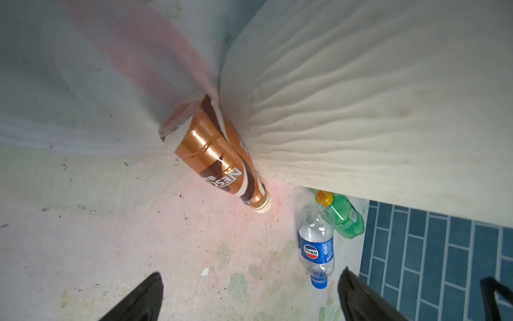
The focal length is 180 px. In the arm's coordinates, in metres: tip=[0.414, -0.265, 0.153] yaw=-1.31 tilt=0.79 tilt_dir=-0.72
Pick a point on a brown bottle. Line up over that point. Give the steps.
Brown bottle: pixel (222, 158)
Spot straight below the gripper: (166, 218)
Error right in the image ≈ 0.035 m
Error up in the image ≈ 0.061 m
Image right, in the arm's axes = (cos(yaw), sin(yaw)) = (cos(-1.31), sin(-1.31)) = (0.258, -0.966)
Image up, in the arm's axes = (-sin(yaw), cos(yaw)) = (0.966, 0.258)
Move = error right × image right + error up × image up = 0.035 × (0.258, -0.966) + 0.061 × (0.966, 0.258) = (0.068, -0.018) m
Target = tip + move = (0.414, -0.265) + (0.068, -0.018) = (0.482, -0.283) m
Length of the move = √(0.068² + (-0.018)²) = 0.070 m
Lined up to begin with (within 0.02 m)? 0.070 ≥ 0.02, so no
